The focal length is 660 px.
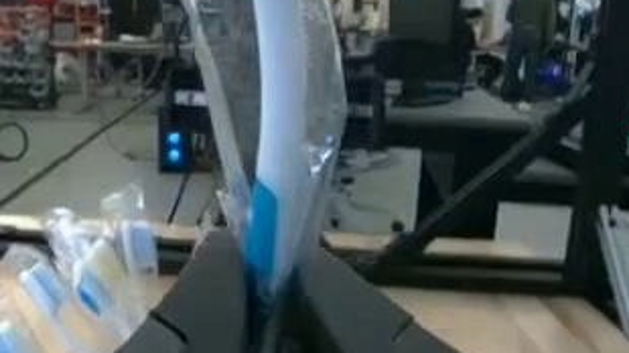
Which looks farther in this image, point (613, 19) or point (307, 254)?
point (613, 19)

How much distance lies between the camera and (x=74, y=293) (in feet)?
1.10

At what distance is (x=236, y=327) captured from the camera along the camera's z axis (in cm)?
7.3

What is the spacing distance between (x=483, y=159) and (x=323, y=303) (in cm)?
97.7

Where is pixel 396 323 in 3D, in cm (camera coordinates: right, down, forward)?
(0.9, 1.6, 7.7)

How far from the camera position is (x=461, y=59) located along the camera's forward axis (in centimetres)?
121.8

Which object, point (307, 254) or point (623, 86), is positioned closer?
point (307, 254)

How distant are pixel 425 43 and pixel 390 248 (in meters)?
0.54

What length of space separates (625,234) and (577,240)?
0.05m

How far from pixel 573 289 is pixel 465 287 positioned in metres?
0.11

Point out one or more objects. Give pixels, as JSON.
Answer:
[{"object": "wrapped toothbrush", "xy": [246, 82]}]

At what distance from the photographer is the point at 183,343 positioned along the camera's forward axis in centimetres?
6.8

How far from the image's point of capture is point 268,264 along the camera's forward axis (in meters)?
0.10

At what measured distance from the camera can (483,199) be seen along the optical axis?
0.78 m

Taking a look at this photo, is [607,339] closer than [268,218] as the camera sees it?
No

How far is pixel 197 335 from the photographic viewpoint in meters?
0.07

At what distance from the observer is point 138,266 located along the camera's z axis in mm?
356

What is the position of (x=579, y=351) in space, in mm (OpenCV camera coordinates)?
(236, 159, 655)
